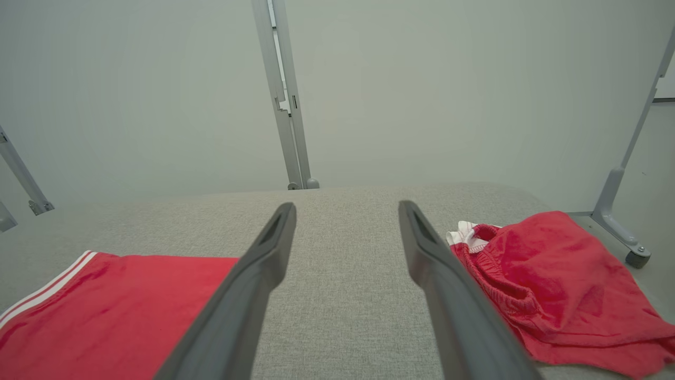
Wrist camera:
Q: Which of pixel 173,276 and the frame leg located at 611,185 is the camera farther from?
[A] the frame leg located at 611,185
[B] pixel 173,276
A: A
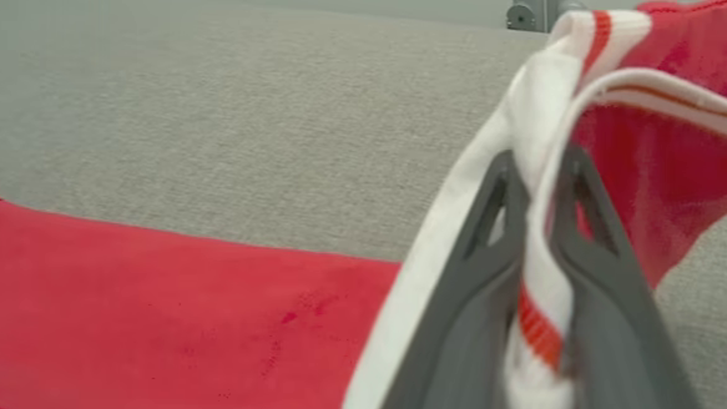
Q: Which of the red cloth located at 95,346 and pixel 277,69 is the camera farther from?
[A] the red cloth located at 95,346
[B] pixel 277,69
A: B
